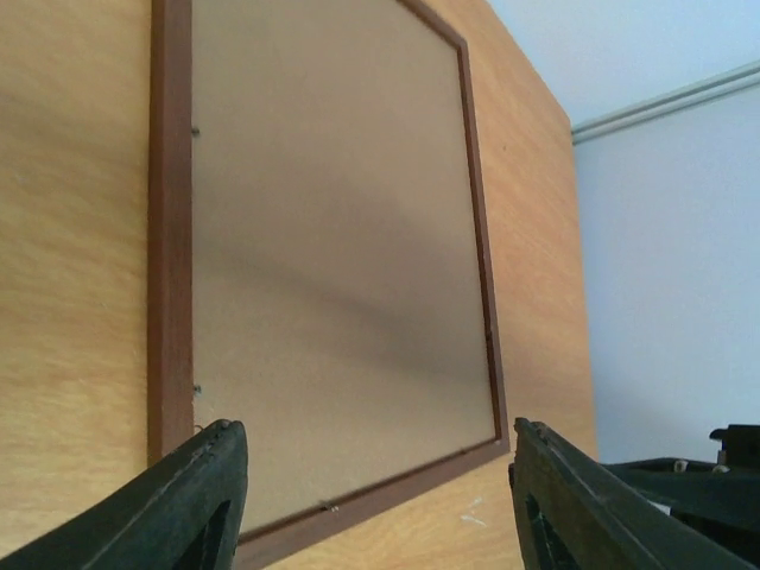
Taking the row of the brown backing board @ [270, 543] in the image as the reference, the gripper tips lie above it.
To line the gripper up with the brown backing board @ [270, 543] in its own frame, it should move 5.8 cm left and 15.7 cm down.
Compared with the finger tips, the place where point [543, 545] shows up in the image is lower.
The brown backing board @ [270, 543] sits 18.8 cm from the gripper's fingertips.
